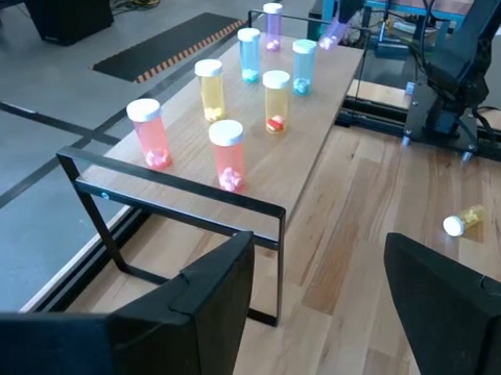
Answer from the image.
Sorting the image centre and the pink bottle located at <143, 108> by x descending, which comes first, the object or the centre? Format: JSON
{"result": "the centre"}
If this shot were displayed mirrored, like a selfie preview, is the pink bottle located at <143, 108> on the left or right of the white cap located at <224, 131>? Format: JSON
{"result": "right"}
